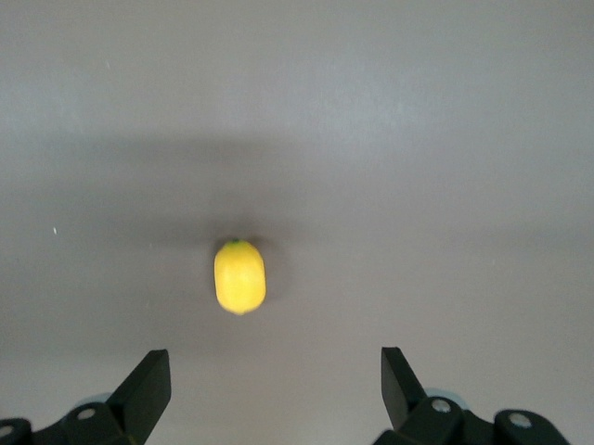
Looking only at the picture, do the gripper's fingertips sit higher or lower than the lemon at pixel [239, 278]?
lower
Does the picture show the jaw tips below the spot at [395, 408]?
no
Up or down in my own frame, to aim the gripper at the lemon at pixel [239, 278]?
down
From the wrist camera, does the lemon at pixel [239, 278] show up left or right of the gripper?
left
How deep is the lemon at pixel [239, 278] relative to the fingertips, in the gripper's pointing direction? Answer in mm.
approximately 242 millimetres
